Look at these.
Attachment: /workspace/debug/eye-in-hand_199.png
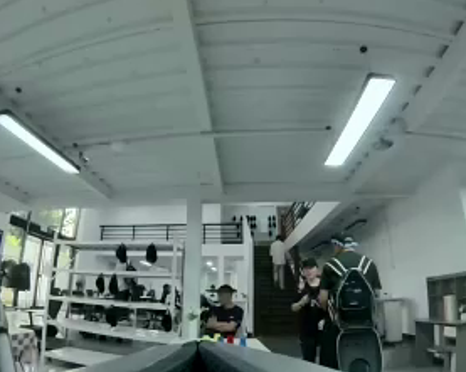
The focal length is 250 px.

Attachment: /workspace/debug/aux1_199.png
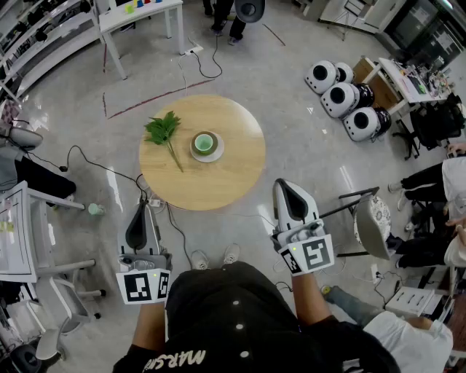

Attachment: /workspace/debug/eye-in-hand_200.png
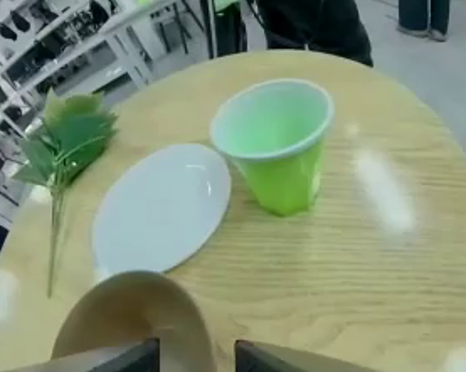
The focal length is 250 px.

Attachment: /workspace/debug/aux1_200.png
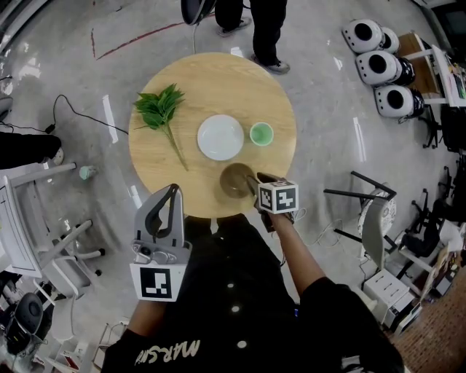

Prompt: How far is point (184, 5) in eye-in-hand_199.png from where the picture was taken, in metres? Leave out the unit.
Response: 1.31

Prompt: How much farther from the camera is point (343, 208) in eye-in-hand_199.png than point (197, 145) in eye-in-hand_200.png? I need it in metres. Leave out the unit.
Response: 4.10

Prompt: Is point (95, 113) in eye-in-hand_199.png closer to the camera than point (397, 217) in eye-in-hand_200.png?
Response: No.

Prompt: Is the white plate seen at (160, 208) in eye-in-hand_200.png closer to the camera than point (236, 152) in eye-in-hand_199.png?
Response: Yes.

